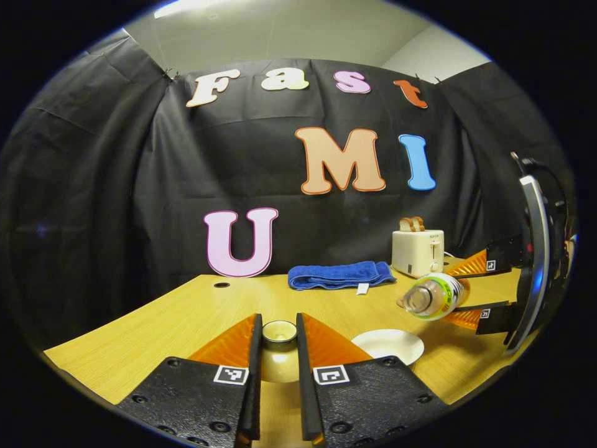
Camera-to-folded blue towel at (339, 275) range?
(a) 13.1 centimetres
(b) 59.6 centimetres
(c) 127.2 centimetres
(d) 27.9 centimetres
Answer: (b) 59.6 centimetres
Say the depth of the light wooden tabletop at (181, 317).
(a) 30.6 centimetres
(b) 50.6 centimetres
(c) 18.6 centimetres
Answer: (a) 30.6 centimetres
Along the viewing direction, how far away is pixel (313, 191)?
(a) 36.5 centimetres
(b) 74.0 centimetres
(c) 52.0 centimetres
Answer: (b) 74.0 centimetres
